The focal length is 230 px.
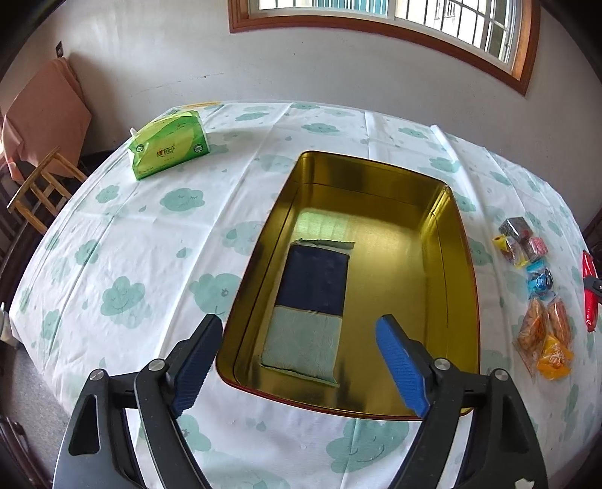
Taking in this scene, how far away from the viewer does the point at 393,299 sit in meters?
0.196

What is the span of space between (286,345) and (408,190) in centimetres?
21.4

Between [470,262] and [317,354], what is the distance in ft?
0.482

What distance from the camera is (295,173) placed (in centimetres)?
22.3

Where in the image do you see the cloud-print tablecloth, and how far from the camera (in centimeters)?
(150, 263), 21.4 centimeters

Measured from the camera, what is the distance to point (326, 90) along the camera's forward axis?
92.3cm

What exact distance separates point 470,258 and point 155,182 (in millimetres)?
406

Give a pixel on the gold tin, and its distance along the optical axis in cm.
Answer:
(456,240), 19.2 cm

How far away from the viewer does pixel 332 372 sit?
0.146 metres

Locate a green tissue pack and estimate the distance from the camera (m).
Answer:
(171, 148), 0.288 m

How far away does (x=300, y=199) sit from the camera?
0.842ft

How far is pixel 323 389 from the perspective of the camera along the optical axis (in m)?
0.152

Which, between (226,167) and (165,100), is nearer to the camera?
(226,167)

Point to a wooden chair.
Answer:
(41, 192)

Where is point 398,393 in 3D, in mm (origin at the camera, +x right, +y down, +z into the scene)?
(78, 109, 148)

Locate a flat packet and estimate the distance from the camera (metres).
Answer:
[309, 301], 0.175 metres

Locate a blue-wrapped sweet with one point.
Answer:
(540, 280)

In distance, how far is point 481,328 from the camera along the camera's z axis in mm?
172

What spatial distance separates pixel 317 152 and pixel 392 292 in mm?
164

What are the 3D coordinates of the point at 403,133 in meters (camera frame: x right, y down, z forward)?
(0.209, -0.248, 0.390)

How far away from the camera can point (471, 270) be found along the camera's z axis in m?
0.155

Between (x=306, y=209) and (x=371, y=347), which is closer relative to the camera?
(x=371, y=347)
